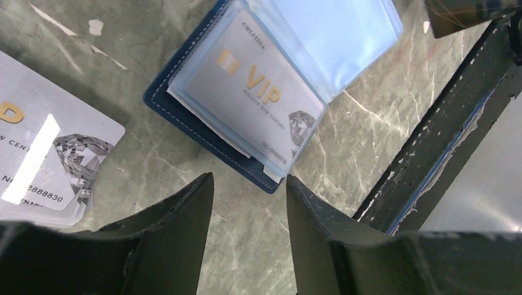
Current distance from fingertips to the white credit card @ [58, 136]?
Close to 9.5 cm.

